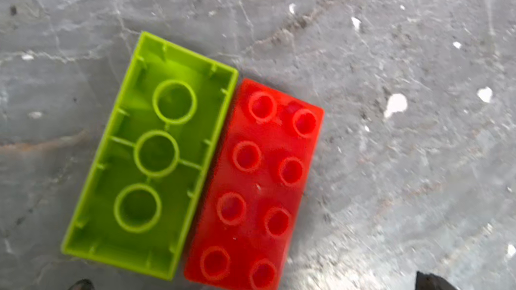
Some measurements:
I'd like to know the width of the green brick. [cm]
It measures about 3.2 cm.
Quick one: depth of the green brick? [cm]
Maybe 10.0 cm.
